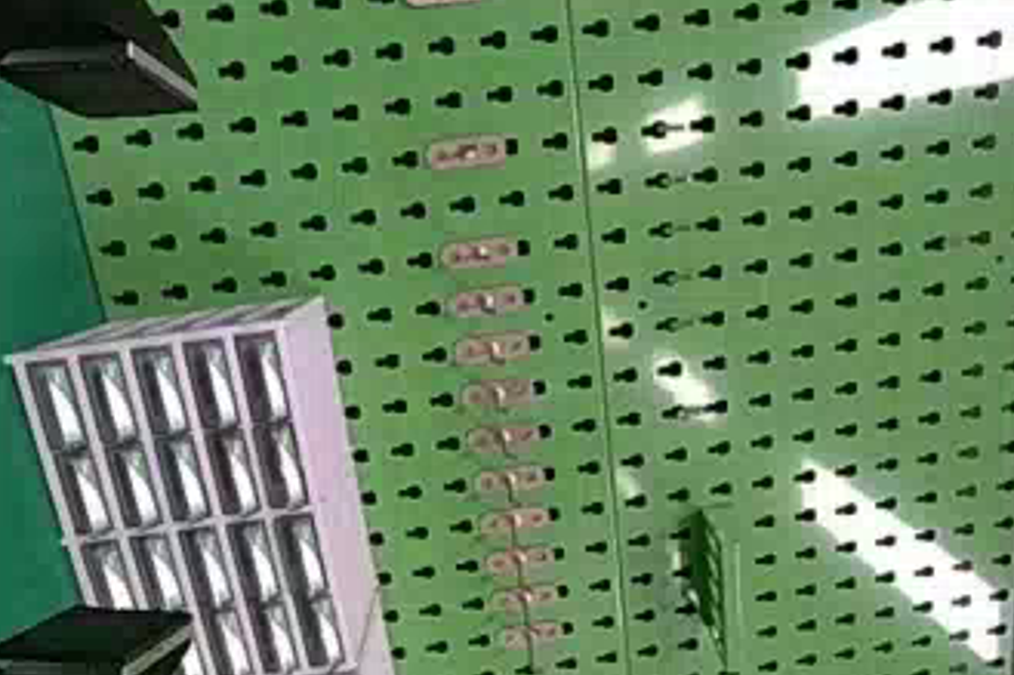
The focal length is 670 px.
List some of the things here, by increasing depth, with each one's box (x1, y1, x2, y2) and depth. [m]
1. beige metal hook plate: [428, 136, 509, 170]; 0.645 m
2. beige metal hook plate: [441, 237, 521, 271]; 0.672 m
3. beige metal hook plate: [450, 287, 530, 317]; 0.684 m
4. beige metal hook plate: [456, 333, 536, 367]; 0.696 m
5. beige metal hook plate: [462, 379, 536, 410]; 0.707 m
6. beige metal hook plate: [465, 425, 542, 456]; 0.719 m
7. green metal bracket: [687, 509, 746, 675]; 0.723 m
8. beige metal hook plate: [478, 465, 549, 493]; 0.731 m
9. beige metal hook plate: [478, 505, 552, 536]; 0.743 m
10. beige metal hook plate: [487, 546, 555, 576]; 0.752 m
11. beige metal hook plate: [493, 586, 561, 613]; 0.766 m
12. beige metal hook plate: [499, 623, 567, 650]; 0.778 m

